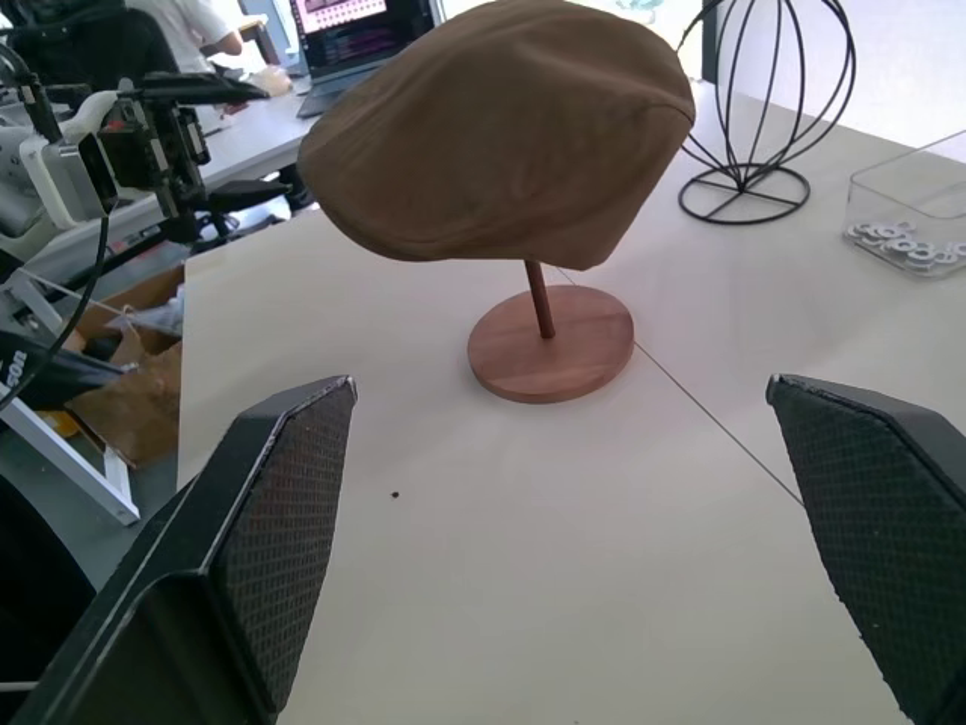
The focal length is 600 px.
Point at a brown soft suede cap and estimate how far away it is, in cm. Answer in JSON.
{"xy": [518, 135], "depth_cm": 32.8}
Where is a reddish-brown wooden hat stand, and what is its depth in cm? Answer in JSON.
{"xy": [548, 346], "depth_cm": 50.9}
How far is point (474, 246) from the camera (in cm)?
35.1
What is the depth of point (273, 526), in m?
0.07
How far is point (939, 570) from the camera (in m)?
0.07
